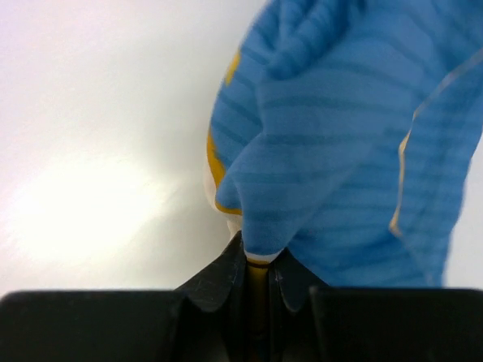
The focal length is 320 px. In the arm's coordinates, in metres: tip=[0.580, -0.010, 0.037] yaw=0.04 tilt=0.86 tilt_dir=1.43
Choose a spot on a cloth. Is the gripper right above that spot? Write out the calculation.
Cloth: at (352, 103)
Where the gripper would land: (246, 230)
Offset right in the picture: about 0.057 m
Offset up in the picture: about 0.069 m
Picture right, in the arm's axes = (cos(yaw), sin(yaw)) = (cos(0.04), sin(0.04)) = (0.999, 0.040)
Picture up, in the arm's axes = (-sin(yaw), cos(yaw)) = (-0.040, 0.999)
Move = offset right * picture right + offset up * picture up = 0.057 * (0.999, 0.040) + 0.069 * (-0.040, 0.999) = (0.054, 0.071) m
New position = tip + move = (0.580, -0.010) + (0.054, 0.071) = (0.634, 0.061) m
Length of the move = sqrt(0.054^2 + 0.071^2) = 0.089 m
Lined up (within 0.02 m)? 0.089 >= 0.02, so no
